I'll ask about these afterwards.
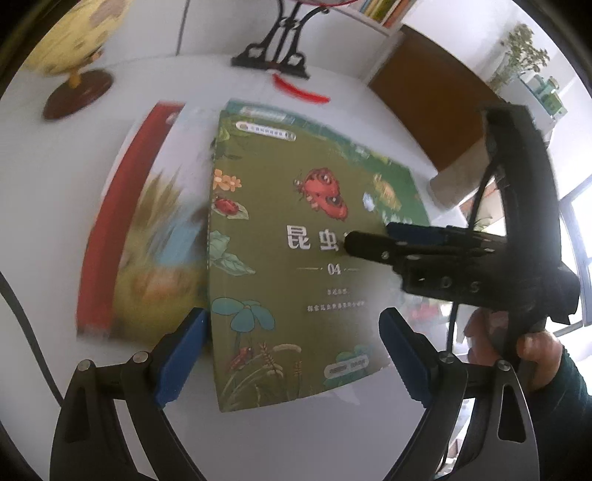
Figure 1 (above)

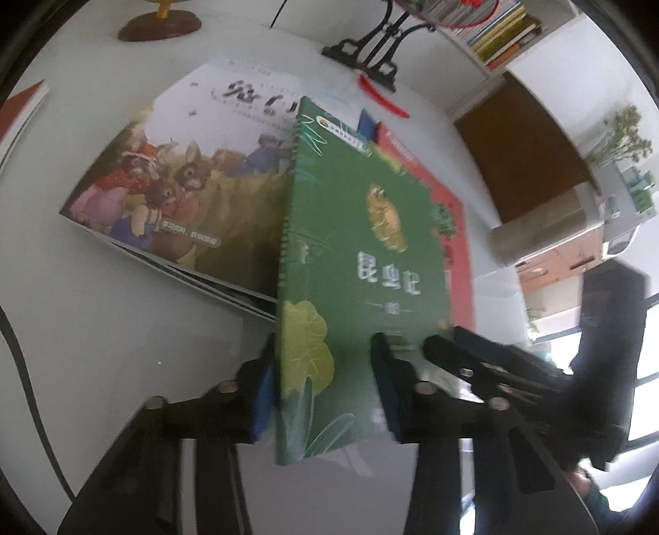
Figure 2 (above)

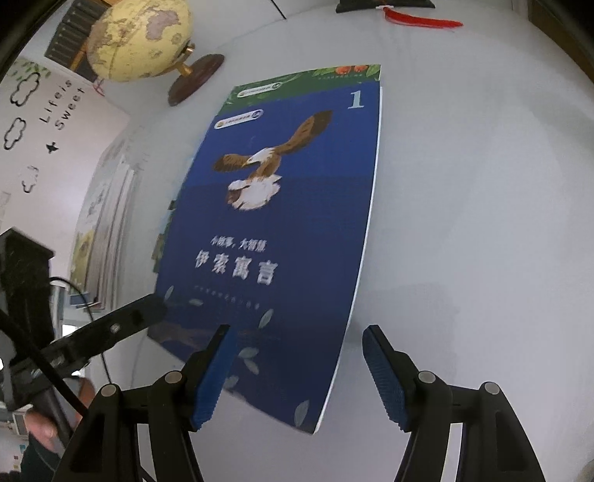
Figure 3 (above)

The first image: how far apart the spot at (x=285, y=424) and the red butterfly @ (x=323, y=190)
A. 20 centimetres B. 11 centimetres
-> A
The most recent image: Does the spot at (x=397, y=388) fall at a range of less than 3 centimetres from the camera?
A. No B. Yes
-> A
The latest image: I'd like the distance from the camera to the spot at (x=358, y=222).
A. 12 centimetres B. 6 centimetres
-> A
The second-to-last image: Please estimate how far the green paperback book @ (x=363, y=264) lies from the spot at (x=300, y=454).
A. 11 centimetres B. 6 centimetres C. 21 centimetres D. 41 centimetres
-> A
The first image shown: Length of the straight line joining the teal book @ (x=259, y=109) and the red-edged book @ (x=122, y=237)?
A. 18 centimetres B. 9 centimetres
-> A
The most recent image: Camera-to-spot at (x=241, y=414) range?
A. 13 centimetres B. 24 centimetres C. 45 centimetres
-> A
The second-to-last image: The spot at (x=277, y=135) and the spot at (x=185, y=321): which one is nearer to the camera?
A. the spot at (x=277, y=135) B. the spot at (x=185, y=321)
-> B
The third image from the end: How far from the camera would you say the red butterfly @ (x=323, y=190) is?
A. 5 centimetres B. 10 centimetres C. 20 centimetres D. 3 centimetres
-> C
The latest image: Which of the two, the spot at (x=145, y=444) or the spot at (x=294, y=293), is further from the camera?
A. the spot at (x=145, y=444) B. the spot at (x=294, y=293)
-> A
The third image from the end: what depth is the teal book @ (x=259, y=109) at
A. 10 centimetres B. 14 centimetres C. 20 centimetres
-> C
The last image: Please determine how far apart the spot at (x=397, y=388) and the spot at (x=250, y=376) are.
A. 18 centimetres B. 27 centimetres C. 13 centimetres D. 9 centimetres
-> D
